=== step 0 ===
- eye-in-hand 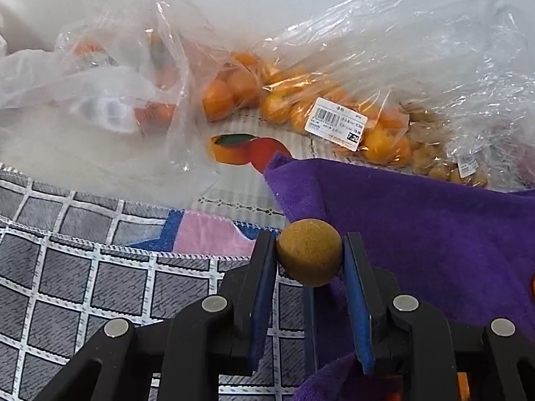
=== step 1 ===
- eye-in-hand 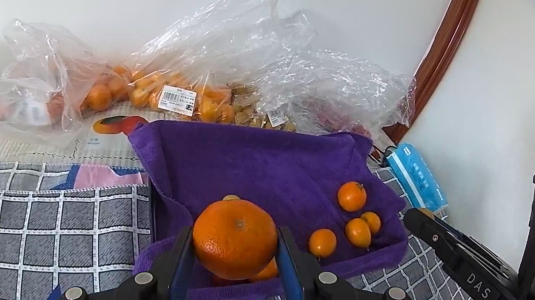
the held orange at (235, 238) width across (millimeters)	39
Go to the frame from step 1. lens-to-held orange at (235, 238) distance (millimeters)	99
